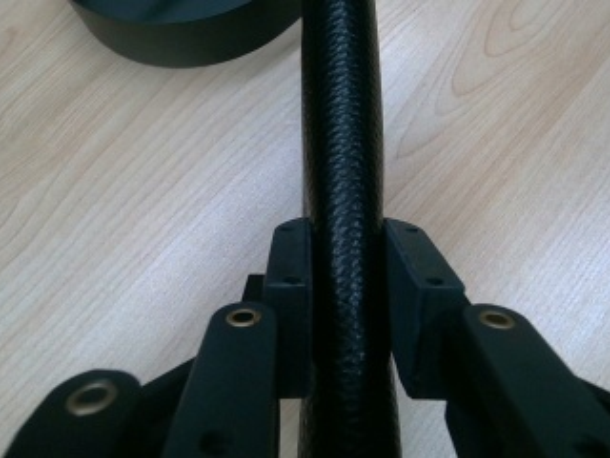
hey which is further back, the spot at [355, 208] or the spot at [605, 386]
The spot at [605, 386] is the more distant one.
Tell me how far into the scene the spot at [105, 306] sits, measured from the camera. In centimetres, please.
That's 18.2 centimeters.
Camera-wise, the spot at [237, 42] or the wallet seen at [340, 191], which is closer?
The wallet seen at [340, 191] is nearer.
